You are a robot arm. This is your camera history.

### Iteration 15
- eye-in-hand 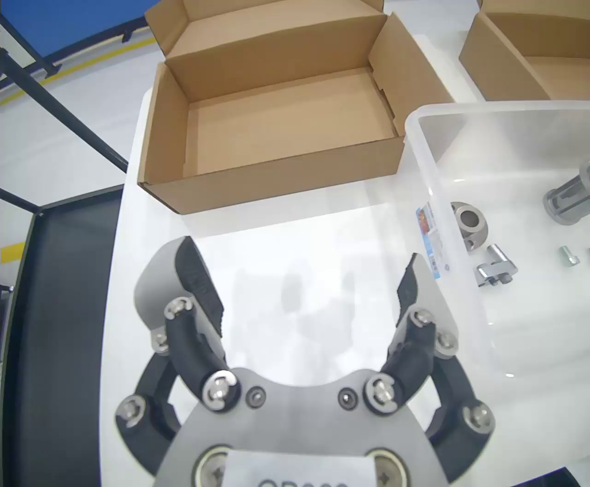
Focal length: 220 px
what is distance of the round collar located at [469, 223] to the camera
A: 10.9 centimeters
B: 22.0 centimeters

B


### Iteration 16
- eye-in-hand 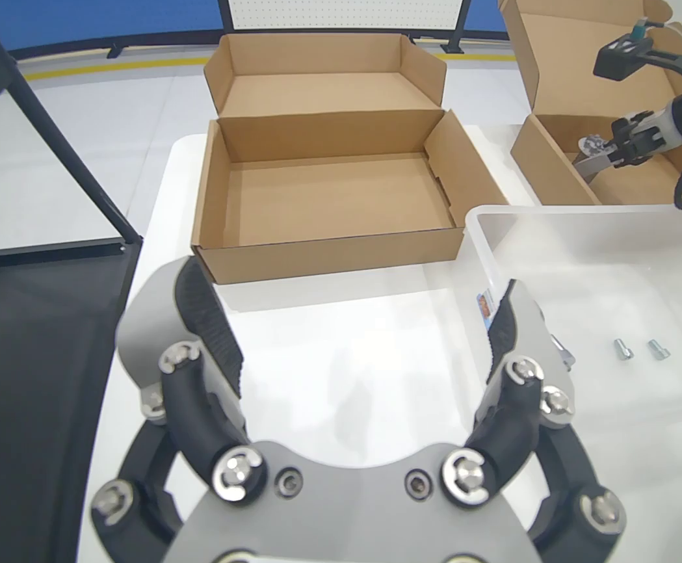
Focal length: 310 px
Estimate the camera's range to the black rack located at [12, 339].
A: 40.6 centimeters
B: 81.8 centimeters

A


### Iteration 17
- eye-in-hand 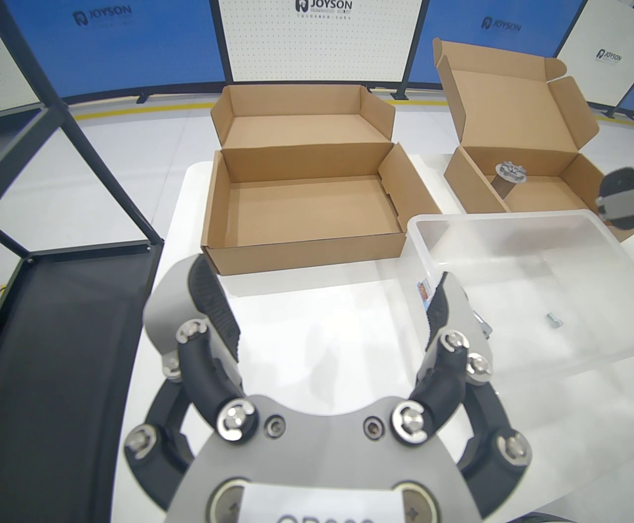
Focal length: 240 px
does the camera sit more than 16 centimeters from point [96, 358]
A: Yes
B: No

A


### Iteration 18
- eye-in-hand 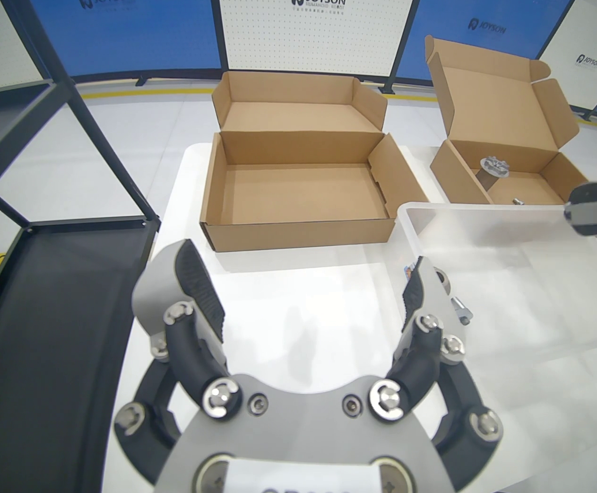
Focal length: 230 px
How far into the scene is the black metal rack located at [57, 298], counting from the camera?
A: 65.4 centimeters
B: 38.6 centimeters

B

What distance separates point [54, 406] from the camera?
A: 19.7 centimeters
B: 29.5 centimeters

B


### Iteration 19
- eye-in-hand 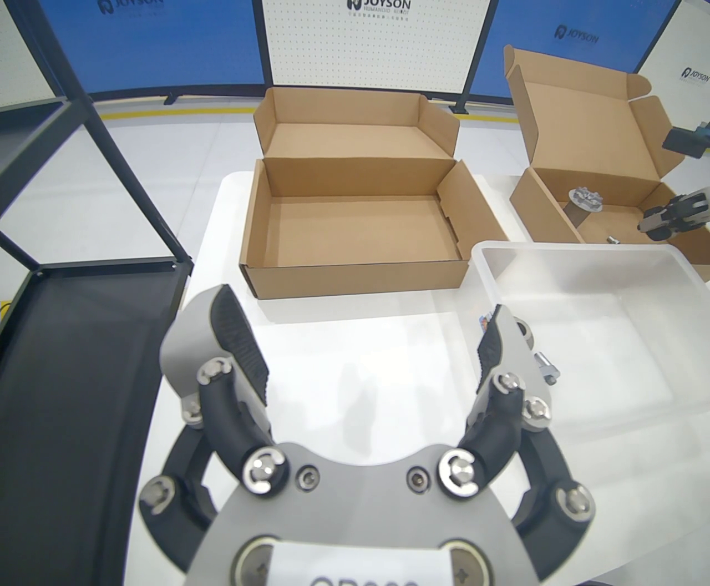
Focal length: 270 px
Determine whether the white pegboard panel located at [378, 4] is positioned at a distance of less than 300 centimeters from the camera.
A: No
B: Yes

B

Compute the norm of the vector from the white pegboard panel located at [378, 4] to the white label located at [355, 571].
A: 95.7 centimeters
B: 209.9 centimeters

B

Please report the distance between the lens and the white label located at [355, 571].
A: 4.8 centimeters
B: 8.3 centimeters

A


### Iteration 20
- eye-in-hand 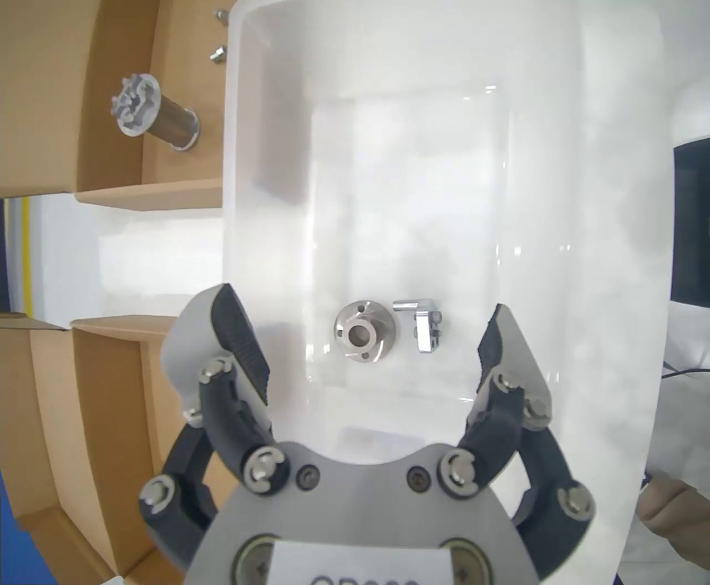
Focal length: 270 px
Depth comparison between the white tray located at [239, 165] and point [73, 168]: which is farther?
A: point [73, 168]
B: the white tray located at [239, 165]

A

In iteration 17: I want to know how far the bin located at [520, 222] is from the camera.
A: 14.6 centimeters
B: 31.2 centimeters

B

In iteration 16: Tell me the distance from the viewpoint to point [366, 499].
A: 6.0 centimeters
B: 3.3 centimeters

A

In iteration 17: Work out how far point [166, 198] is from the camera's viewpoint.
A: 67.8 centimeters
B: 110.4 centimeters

B

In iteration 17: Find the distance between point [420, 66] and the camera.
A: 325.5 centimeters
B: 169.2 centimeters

B

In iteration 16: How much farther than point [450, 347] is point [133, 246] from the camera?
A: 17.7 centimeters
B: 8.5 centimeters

A

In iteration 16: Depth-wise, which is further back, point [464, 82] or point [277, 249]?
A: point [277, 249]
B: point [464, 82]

B

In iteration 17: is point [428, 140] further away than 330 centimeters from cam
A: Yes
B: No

B

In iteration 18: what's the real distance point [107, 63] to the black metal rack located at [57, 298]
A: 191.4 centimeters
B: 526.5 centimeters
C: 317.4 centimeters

A

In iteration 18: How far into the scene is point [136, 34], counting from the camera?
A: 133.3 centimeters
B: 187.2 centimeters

A

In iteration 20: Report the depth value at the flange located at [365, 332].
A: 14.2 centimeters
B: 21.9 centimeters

B

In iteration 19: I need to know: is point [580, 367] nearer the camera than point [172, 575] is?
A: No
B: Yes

A

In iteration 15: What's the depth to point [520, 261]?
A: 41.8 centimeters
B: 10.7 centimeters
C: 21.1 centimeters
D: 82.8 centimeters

C

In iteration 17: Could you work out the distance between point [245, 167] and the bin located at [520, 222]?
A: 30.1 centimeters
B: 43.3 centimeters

B

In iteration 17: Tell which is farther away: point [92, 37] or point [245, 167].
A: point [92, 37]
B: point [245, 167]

A

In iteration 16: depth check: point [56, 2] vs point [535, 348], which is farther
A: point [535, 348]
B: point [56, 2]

B

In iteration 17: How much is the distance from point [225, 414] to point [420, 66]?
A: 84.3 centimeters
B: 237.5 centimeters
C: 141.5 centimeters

B

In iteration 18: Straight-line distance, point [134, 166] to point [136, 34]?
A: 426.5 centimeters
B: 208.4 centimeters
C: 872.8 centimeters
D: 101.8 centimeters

D

